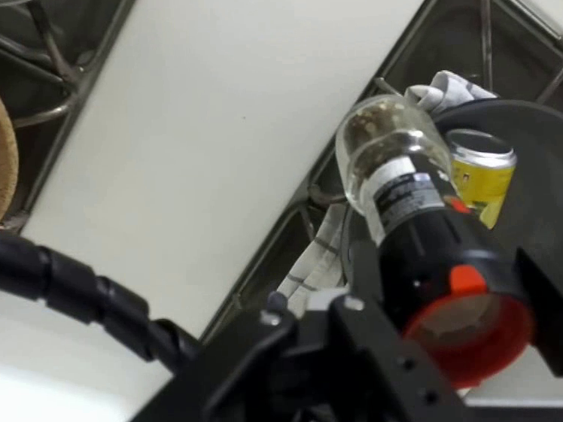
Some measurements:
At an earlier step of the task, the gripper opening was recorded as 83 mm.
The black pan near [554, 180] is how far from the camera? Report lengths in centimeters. ~41.9 centimetres
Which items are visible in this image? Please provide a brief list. Bottle, can, dark pan, checkered cloth, stove grates
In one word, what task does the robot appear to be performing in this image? Grasping
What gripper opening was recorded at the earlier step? The recorded gripper opening was 83 mm.
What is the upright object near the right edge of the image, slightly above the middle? A yellow can with a silver top
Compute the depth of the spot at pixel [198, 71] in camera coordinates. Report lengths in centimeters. ~39.0 centimetres
